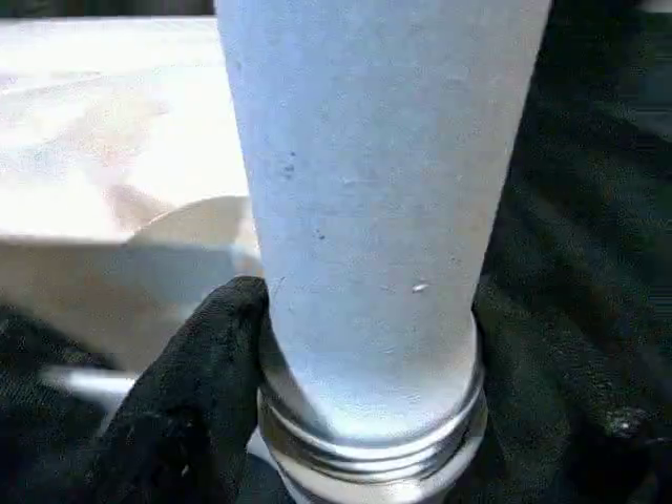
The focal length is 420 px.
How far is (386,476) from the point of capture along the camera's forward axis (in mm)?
84

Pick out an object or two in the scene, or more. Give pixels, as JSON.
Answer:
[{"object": "ringed collar", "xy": [368, 445]}]
